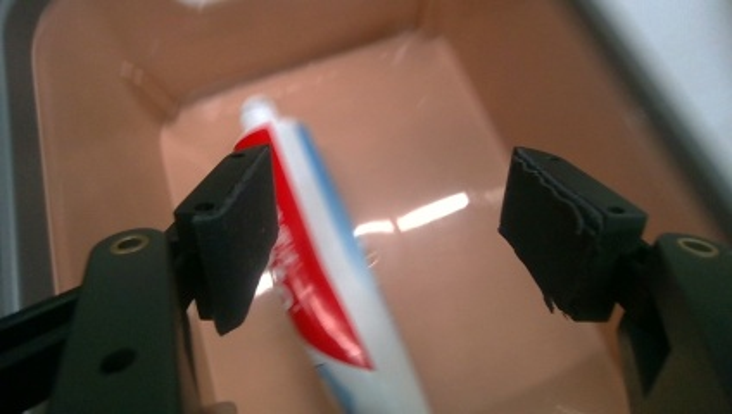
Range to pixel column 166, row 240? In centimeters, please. around 7.5 cm
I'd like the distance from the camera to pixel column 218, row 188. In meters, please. around 0.085 m
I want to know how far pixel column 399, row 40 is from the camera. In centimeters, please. around 25.8 cm
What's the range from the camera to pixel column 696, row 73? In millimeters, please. around 207 mm
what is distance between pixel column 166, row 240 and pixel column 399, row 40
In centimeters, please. around 22.9 cm
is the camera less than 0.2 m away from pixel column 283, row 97 no
